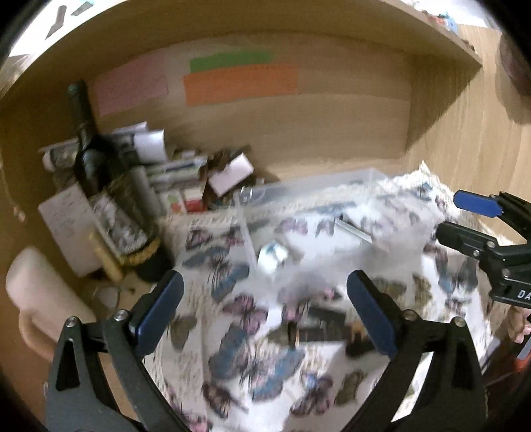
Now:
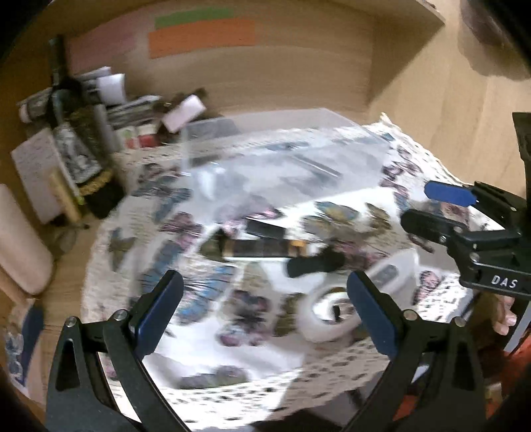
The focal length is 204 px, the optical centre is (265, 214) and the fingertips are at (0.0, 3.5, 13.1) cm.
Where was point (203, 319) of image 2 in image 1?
[274, 396]
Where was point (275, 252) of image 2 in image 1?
[336, 336]
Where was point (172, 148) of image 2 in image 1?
[221, 213]
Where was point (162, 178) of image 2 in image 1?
[213, 248]
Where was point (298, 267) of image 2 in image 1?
[356, 347]
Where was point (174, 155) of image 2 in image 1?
[223, 220]
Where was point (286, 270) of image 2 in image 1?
[345, 350]
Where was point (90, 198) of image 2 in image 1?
[137, 267]
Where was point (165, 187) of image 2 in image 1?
[218, 260]
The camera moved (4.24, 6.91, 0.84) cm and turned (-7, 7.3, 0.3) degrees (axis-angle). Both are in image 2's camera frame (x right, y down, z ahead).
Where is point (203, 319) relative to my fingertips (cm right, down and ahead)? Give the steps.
In image 1: (274, 396)
Lens distortion: too large to triangulate
Estimated depth ≈ 14.7 cm
Right of the camera ≈ -5.0 cm
Down from the camera ≈ 8.6 cm
Offset = (right, down, depth) - fingertips = (-5.0, 8.6, 14.7) - (0.0, 3.5, 13.1) = (-5.0, 5.1, 1.6) cm
Between the fingers? no
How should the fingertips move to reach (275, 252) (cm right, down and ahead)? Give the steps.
In image 1: (336, 336)
Lens distortion: too large to triangulate
Estimated depth ≈ 18.6 cm
Right of the camera = (x - centre x) * depth / focal length = (275 - 265) * 18.6 / 204 = 0.9 cm
Down from the camera = (y - centre y) * depth / focal length = (252 - 214) * 18.6 / 204 = 3.5 cm
Offset = (right, down, depth) - fingertips = (0.9, 3.5, 18.6) - (0.0, 3.5, 13.1) = (0.9, 0.0, 5.5) cm
Between the fingers? no
